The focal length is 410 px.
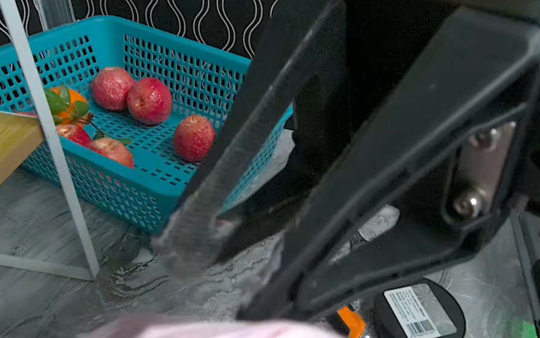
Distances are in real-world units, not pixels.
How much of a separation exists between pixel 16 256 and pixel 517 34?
1.468 feet

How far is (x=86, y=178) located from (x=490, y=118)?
402mm

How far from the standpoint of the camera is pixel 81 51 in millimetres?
607

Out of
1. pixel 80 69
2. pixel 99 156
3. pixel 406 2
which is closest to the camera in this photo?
pixel 406 2

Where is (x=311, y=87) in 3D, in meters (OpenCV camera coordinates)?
(0.012, -0.022, 0.124)

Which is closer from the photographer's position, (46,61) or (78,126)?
(78,126)

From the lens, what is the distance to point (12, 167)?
26.1 centimetres

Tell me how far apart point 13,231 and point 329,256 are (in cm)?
44.2

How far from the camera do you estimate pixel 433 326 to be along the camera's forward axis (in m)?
0.351

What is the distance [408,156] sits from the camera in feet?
0.277

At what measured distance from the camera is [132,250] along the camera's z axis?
420 mm

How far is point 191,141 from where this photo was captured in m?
0.522

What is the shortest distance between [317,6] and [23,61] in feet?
0.722

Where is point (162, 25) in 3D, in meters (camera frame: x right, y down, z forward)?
(-0.169, -0.207, 0.674)

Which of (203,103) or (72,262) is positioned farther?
(203,103)

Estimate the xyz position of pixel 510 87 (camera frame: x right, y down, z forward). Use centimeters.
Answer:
(5.3, -1.6, 9.2)

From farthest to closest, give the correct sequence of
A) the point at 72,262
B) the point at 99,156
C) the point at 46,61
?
the point at 46,61 > the point at 72,262 > the point at 99,156

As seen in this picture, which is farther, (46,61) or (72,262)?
(46,61)

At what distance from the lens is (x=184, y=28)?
0.663 m

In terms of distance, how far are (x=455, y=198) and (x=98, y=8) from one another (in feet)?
2.356

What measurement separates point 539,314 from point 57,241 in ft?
1.642

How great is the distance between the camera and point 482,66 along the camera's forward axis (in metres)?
0.087

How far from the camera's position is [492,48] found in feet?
0.288
